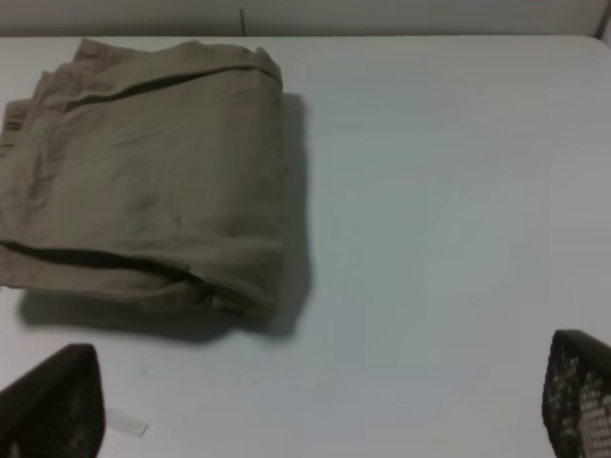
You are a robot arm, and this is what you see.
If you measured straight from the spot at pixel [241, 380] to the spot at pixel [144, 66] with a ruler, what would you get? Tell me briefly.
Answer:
It comes to 32.2 centimeters.
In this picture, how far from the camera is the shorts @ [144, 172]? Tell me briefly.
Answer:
It's 47.0 centimeters away.
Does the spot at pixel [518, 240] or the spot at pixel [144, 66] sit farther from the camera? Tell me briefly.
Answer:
The more distant is the spot at pixel [144, 66].
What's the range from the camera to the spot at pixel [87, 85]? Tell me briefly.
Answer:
Depth: 53.9 centimeters.
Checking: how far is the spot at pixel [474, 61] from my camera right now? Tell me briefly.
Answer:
Around 63.0 centimeters.
